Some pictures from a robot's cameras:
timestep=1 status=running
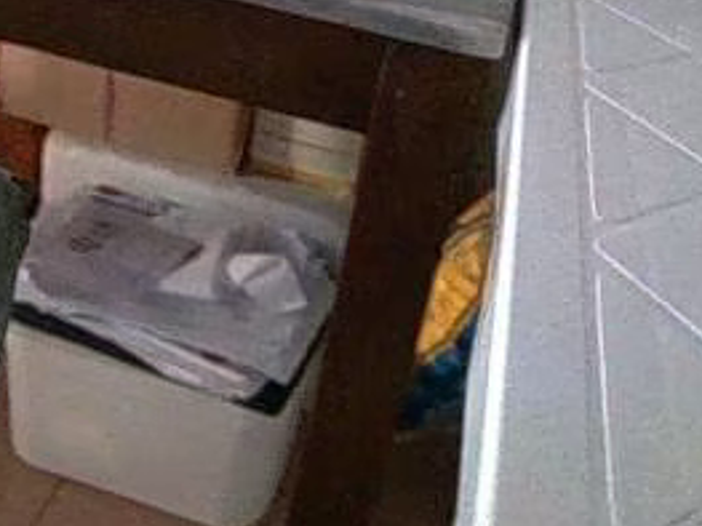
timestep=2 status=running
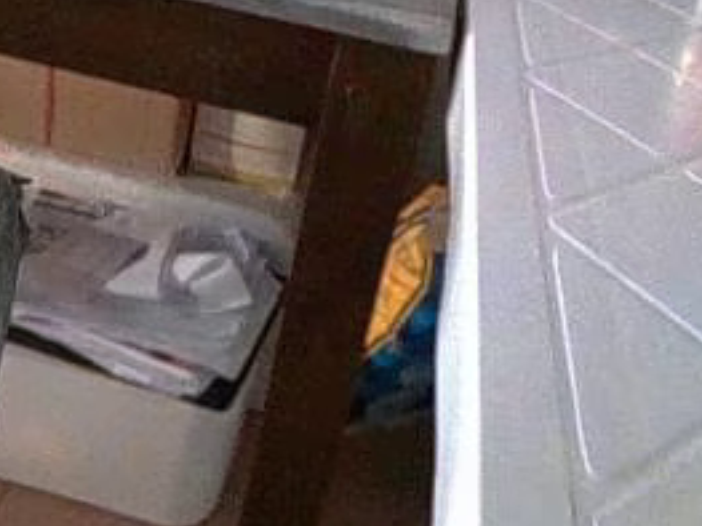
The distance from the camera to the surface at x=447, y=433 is 330 mm.
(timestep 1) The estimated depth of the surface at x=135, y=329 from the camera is 993 mm.
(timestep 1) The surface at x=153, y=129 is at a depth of 1162 mm.
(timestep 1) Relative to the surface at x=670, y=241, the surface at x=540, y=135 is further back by 61 mm.
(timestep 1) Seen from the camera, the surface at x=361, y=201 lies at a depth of 657 mm.
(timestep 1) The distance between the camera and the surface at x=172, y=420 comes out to 1044 mm.
